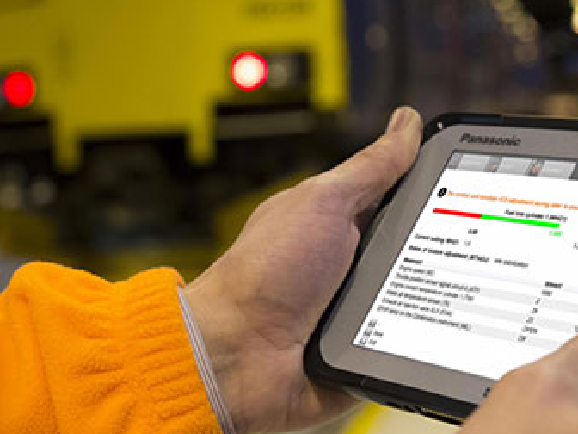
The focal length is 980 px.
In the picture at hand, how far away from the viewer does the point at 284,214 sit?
4.45 feet

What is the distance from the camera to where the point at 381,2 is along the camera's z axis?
5.21 m

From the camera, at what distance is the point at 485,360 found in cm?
104

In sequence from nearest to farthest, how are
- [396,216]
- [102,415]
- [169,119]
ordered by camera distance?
[102,415] → [396,216] → [169,119]

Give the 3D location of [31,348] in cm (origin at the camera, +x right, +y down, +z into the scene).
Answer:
(-30, 15, 115)

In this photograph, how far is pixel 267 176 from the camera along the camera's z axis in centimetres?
498

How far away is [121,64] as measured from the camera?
192 inches

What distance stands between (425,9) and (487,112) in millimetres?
5447

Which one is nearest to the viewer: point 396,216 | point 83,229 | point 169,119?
point 396,216

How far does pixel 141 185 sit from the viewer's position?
17.3 feet

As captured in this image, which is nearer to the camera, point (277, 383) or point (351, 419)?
point (277, 383)

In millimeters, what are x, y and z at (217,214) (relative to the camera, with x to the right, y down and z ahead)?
(-365, -11, 5105)

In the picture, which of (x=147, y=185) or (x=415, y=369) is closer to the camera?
(x=415, y=369)

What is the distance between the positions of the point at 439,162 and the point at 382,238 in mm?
131

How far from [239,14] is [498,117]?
3537 mm

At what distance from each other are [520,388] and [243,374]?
0.58m

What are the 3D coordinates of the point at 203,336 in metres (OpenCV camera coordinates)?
(-0.11, 0.16, 1.27)

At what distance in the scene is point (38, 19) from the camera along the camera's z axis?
5035mm

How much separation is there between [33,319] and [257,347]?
30 cm

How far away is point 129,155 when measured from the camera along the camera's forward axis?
5129 millimetres

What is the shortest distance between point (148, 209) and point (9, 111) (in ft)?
2.93

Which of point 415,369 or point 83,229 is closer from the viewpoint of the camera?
point 415,369

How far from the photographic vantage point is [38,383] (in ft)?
3.71
